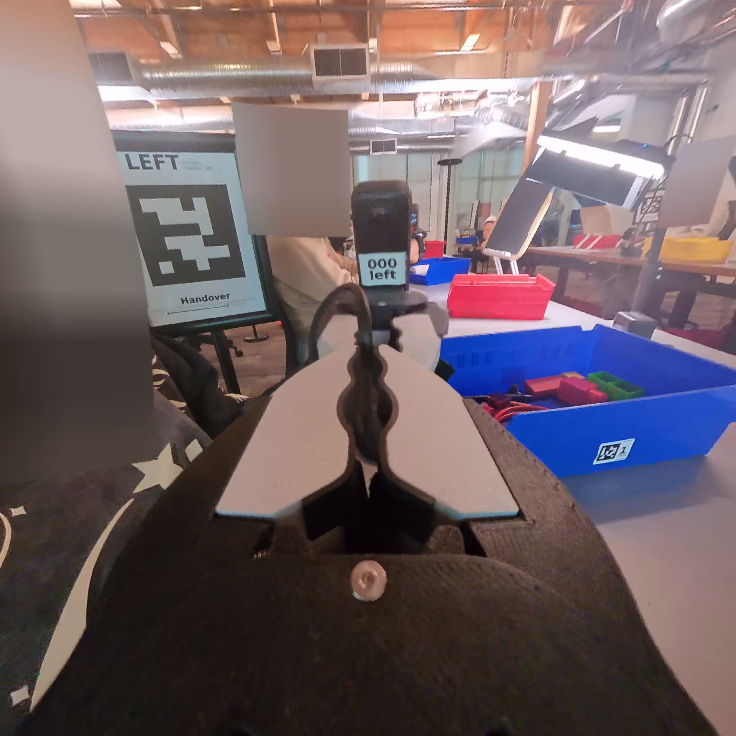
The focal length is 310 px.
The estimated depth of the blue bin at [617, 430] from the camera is 311 mm.
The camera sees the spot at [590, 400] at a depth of 442 mm.
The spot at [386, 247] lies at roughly 248 mm from the camera.
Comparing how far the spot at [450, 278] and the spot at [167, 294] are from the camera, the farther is the spot at [450, 278].
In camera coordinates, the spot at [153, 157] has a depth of 479 mm.
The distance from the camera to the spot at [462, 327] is 886 mm.
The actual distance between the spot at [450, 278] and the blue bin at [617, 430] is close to 1372 mm.
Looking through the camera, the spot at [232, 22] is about 3649 mm away.
